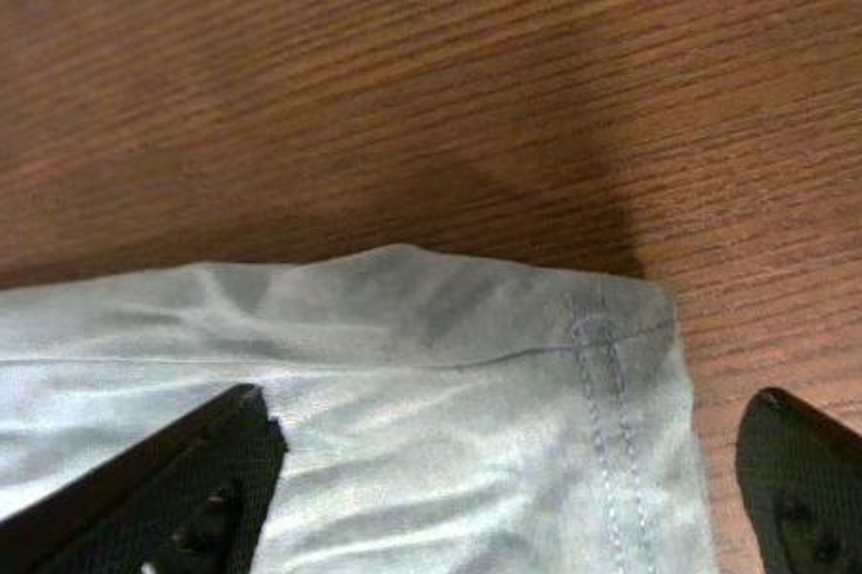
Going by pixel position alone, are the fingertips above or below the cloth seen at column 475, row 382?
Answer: below
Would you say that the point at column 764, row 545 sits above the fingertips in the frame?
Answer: no
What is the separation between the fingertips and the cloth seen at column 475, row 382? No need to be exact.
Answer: 4 cm
